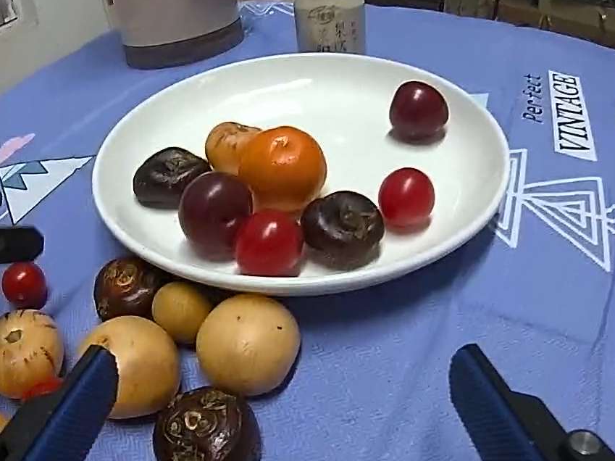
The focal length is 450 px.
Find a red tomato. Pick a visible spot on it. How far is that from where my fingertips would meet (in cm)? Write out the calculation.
Where the fingertips would meet: at (285, 353), depth ≈ 12.9 cm
Red tomato: at (271, 242), depth ≈ 19.7 cm
Ahead = object depth - fingertip depth = 19.7 - 12.9 = 6.8 cm
Right of the fingertips ≈ -0.6 cm
Down from the fingertips ≈ -3.1 cm
Total distance = sqrt(ahead^2 + right^2 + down^2) = sqrt(6.8^2 + (-0.6)^2 + (-3.1)^2) = 7.5 cm
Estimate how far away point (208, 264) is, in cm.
22.1
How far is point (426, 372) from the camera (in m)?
0.177
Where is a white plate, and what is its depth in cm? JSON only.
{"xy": [339, 98], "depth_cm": 34.5}
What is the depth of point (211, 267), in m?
0.220
